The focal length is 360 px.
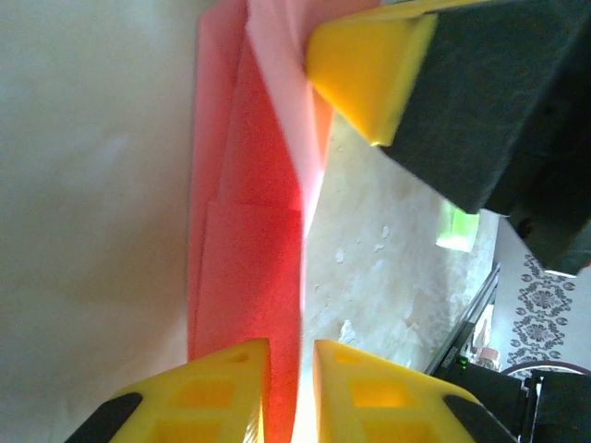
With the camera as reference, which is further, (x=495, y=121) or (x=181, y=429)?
(x=495, y=121)

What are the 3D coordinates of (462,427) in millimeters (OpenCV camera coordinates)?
(27, 31, 56)

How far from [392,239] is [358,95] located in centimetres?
12.0

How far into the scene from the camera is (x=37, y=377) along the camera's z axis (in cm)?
6.8

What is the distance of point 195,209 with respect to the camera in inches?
3.60

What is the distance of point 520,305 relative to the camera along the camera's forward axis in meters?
0.60

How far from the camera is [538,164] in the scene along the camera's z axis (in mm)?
103

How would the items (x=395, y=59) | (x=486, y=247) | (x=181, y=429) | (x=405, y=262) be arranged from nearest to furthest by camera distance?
(x=181, y=429) < (x=395, y=59) < (x=405, y=262) < (x=486, y=247)

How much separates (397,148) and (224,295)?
6.2cm

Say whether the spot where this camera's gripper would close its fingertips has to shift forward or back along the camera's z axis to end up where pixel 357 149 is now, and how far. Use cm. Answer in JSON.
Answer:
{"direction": "forward", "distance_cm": 6.1}

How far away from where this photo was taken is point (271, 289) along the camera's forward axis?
10.3 centimetres

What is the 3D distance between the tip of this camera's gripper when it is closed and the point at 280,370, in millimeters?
11

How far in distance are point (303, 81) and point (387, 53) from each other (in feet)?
0.10

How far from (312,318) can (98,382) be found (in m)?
0.09

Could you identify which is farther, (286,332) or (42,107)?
(286,332)

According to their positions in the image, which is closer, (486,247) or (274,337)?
(274,337)

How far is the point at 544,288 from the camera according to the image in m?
0.58

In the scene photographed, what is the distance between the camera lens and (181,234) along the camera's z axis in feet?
0.29

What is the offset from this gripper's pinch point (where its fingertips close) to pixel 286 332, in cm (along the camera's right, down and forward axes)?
(-0.2, -0.3, 1.2)

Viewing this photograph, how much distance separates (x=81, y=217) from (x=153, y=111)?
0.03 metres

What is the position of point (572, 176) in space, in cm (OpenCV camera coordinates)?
(7.7, -1.3, 9.7)

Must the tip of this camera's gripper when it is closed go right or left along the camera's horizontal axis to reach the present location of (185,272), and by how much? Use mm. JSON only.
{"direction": "left", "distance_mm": 27}

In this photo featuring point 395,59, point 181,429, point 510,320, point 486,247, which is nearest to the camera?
point 181,429

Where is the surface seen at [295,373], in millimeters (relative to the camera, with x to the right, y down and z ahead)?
(2, 43, 105)

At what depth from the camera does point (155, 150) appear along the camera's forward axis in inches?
3.18

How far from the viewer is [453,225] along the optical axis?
12.14 inches
